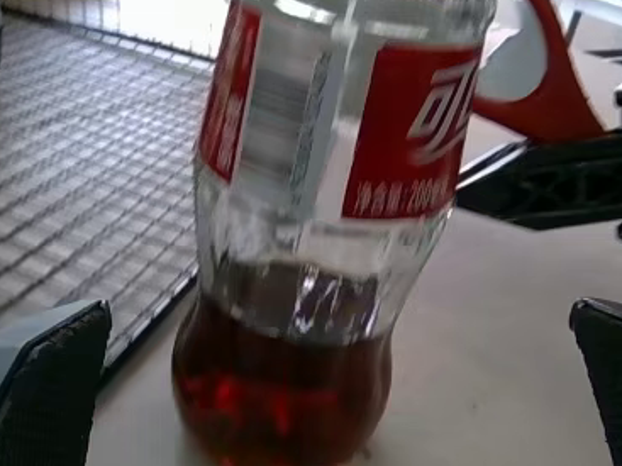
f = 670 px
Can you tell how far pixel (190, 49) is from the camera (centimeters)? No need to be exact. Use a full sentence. Along the camera's viewing axis, pixel (190, 49) is 45 centimeters out.
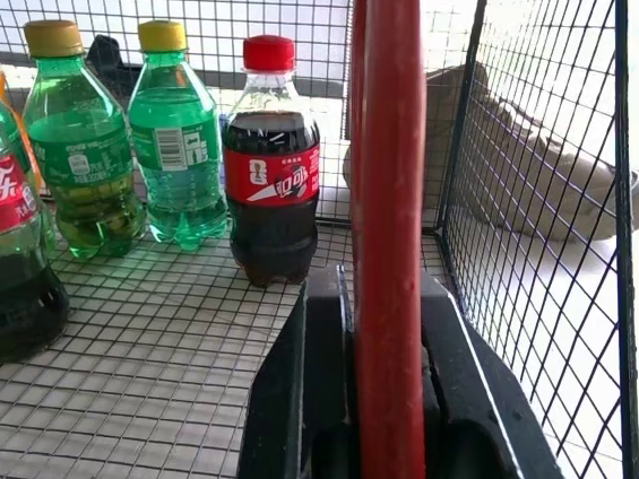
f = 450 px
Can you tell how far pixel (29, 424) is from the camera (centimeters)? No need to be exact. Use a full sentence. Along the camera's viewing axis, pixel (29, 424) is 21 centimeters out.
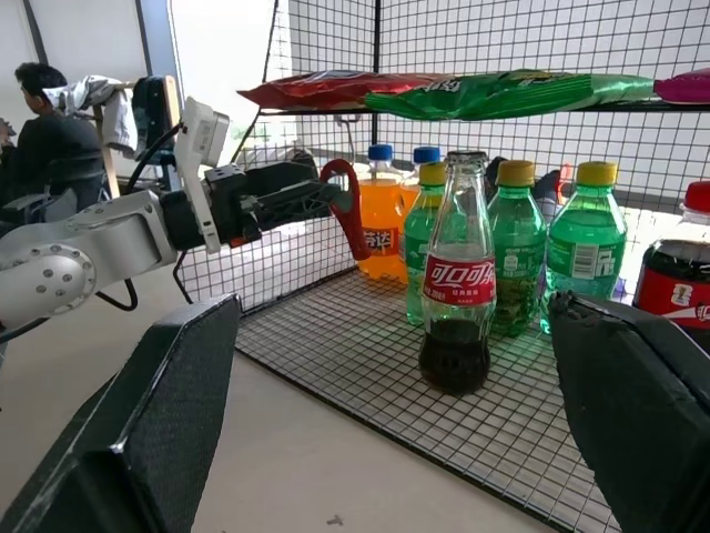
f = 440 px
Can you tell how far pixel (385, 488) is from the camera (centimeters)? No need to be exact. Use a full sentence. Along the camera's viewing axis, pixel (385, 488) is 26 centimeters out.
